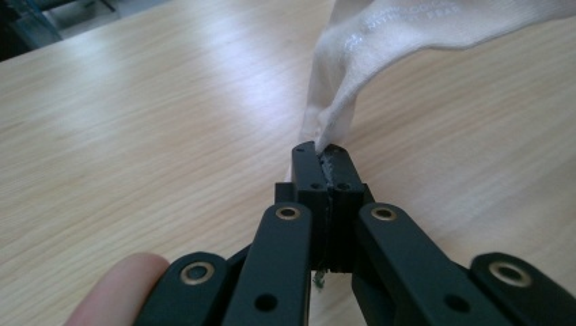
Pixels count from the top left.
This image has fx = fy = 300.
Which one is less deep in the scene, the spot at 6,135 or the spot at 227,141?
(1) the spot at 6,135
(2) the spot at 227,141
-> (2)
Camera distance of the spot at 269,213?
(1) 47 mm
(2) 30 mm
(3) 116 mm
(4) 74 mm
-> (4)
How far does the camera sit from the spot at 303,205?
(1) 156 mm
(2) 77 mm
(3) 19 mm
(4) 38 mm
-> (2)
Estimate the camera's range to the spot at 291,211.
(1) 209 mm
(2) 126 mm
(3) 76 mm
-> (3)
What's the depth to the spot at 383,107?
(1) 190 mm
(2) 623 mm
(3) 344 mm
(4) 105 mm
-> (1)
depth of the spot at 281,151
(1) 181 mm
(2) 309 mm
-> (1)
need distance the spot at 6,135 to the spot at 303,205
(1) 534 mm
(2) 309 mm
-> (2)
